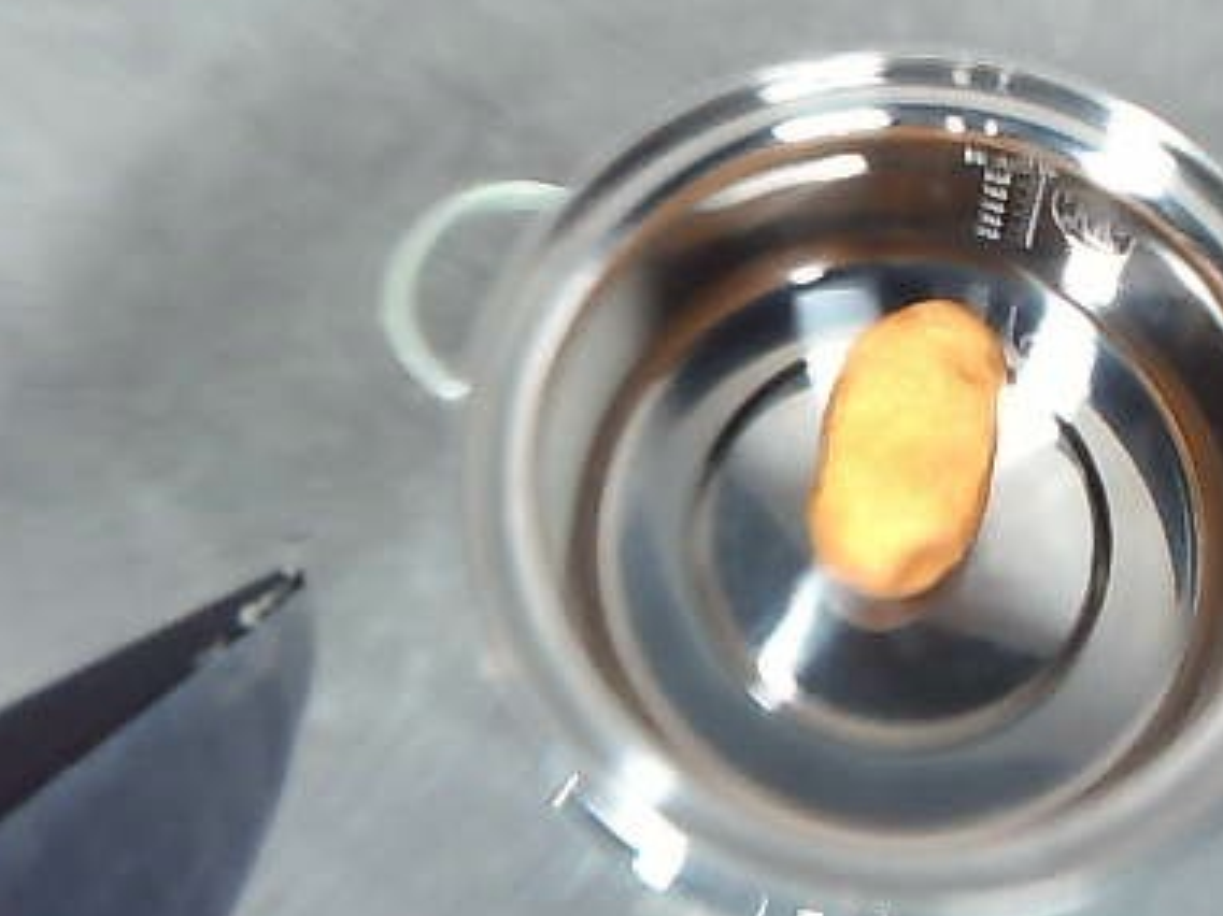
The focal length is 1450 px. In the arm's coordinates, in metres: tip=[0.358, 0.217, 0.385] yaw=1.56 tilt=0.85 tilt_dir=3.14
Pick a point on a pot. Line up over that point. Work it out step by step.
Pot: at (514, 530)
Spot straight below the gripper: (816, 893)
Gap right in the picture ≈ -0.080 m
Gap up in the picture ≈ 0.088 m
Picture right, in the arm's axes = (cos(yaw), sin(yaw)) = (cos(1.56), sin(1.56)) = (0.011, 1.000)
Picture up, in the arm's axes = (-sin(yaw), cos(yaw)) = (-1.000, 0.011)
Move = gap right × picture right + gap up × picture up = -0.080 × (0.011, 1.000) + 0.088 × (-1.000, 0.011) = (-0.089, -0.079) m
Goal = tip + move = (0.358, 0.217) + (-0.089, -0.079) = (0.269, 0.138) m
Distance to move = √((-0.089)² + (-0.079)²) = 0.119 m
Lined up before moving (within 0.02 m)? 0.119 ≥ 0.02, so no
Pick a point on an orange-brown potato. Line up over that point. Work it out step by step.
Orange-brown potato: at (911, 446)
Spot straight below the gripper: (816, 893)
Gap right in the picture ≈ 0.026 m
Gap up in the picture ≈ 0.119 m
Picture right, in the arm's axes = (cos(yaw), sin(yaw)) = (cos(1.56), sin(1.56)) = (0.011, 1.000)
Picture up, in the arm's axes = (-sin(yaw), cos(yaw)) = (-1.000, 0.011)
Move = gap right × picture right + gap up × picture up = 0.026 × (0.011, 1.000) + 0.119 × (-1.000, 0.011) = (-0.119, 0.027) m
Goal = tip + move = (0.358, 0.217) + (-0.119, 0.027) = (0.239, 0.244) m
Distance to move = √((-0.119)² + 0.027²) = 0.122 m
Lined up before moving (within 0.02 m)? 0.122 ≥ 0.02, so no
